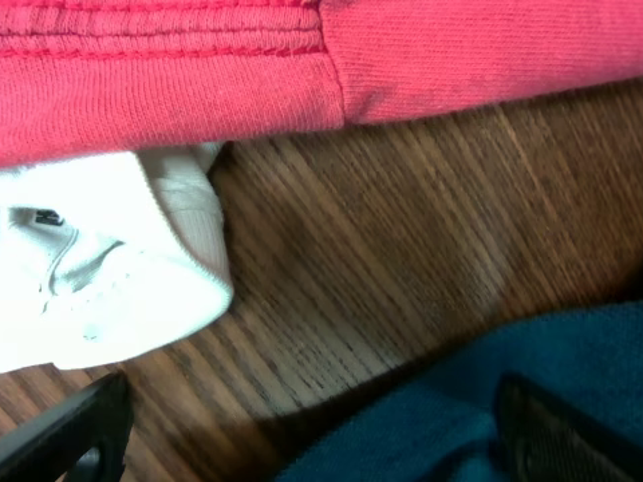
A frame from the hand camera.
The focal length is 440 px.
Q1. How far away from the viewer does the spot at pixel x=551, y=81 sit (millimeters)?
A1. 71

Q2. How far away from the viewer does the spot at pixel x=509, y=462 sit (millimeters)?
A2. 91

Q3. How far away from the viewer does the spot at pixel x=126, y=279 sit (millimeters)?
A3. 79

